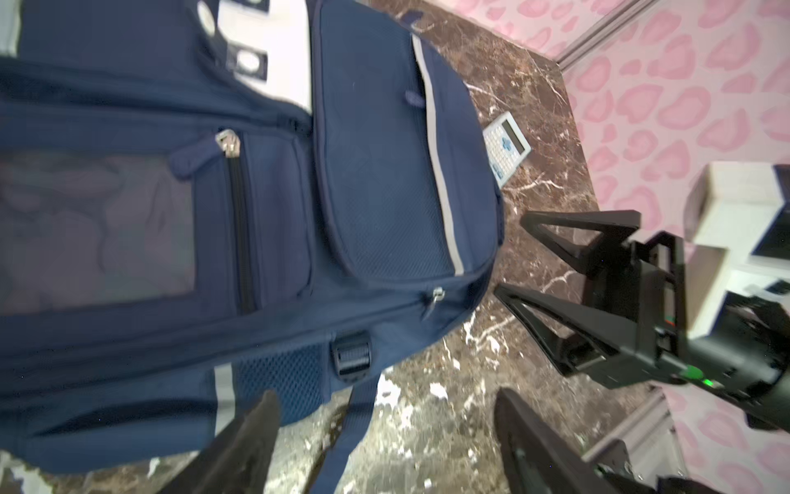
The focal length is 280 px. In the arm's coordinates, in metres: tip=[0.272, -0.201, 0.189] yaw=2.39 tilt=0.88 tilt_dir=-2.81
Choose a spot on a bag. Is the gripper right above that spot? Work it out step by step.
Bag: pixel (251, 237)
Where the gripper would land: (293, 367)
Offset right in the image ~ -0.041 m
Offset up in the image ~ 0.074 m
Image right, in the arm's axes = (cos(yaw), sin(yaw)) = (cos(2.39), sin(2.39)) = (-0.731, 0.683)
Image up, in the arm's axes = (-sin(yaw), cos(yaw)) = (-0.683, -0.731)
Move = offset right * image right + offset up * image up = -0.041 * (-0.731, 0.683) + 0.074 * (-0.683, -0.731) = (-0.021, -0.082) m
Goal = tip + move = (0.272, -0.201) + (-0.021, -0.082) = (0.251, -0.283) m
Distance to move = sqrt((-0.021)**2 + (-0.082)**2) = 0.085 m
Lined up (within 0.02 m)? 0.085 >= 0.02, so no
